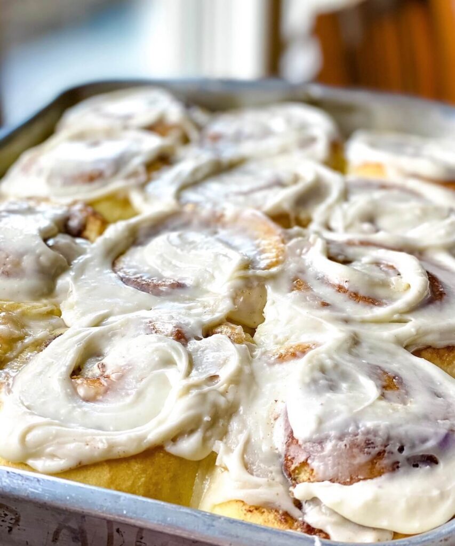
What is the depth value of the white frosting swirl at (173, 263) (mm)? About 367 mm
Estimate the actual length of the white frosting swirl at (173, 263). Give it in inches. About 3.1 in
